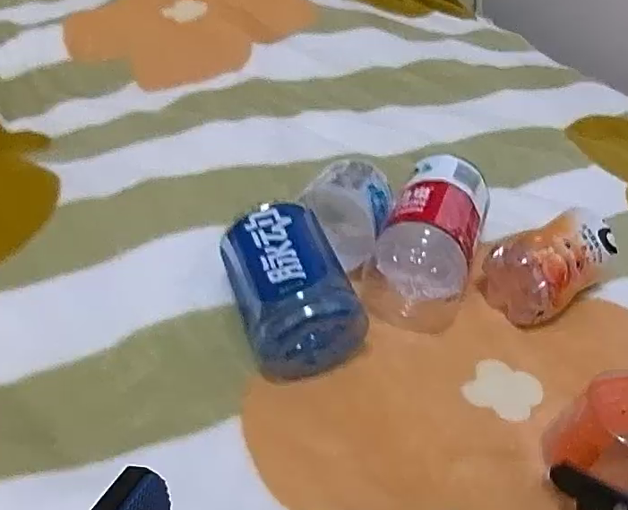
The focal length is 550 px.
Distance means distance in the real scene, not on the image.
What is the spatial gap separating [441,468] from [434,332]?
9.7cm

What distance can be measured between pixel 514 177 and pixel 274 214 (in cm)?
27.2

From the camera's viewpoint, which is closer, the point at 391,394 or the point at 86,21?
the point at 391,394

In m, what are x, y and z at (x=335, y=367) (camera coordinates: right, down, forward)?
(0.012, 0.065, 0.319)

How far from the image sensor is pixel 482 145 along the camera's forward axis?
1.736 feet

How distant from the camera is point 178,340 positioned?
32.4cm

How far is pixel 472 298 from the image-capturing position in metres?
0.372

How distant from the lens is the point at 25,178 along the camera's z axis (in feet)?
1.428

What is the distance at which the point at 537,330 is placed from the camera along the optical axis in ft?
1.157

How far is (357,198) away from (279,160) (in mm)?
131

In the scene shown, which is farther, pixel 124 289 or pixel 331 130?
pixel 331 130

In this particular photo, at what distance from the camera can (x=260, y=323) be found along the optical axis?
300mm

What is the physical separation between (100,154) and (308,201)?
0.223m

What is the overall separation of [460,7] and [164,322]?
28.45 inches

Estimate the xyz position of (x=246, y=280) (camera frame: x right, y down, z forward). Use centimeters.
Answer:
(-3.8, 1.4, 31.4)

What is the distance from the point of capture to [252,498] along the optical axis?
0.831 feet

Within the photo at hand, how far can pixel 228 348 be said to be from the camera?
323mm

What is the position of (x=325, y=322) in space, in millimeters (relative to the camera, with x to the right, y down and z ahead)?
(6, 36, 298)

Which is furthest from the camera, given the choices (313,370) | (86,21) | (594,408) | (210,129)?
(86,21)

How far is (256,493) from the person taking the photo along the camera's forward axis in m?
0.256

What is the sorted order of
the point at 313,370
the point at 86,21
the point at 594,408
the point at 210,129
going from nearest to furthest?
the point at 594,408 → the point at 313,370 → the point at 210,129 → the point at 86,21

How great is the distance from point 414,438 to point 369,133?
1.067 feet

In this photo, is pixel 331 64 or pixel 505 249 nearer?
pixel 505 249
